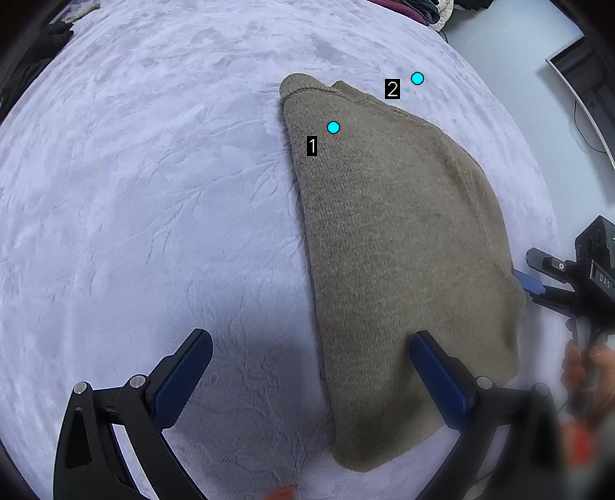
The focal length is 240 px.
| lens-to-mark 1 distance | 14.8 centimetres |
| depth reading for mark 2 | 23.9 centimetres |
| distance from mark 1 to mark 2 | 23.8 centimetres |
